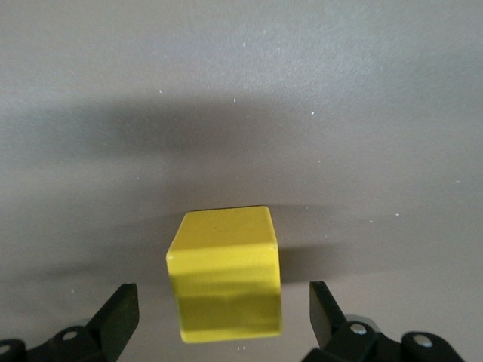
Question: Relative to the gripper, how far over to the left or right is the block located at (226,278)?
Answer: right 0.3 centimetres

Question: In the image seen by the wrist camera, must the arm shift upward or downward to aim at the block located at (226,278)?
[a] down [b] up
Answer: [b] up

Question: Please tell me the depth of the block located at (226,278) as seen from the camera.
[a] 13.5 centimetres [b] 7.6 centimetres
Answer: [a] 13.5 centimetres

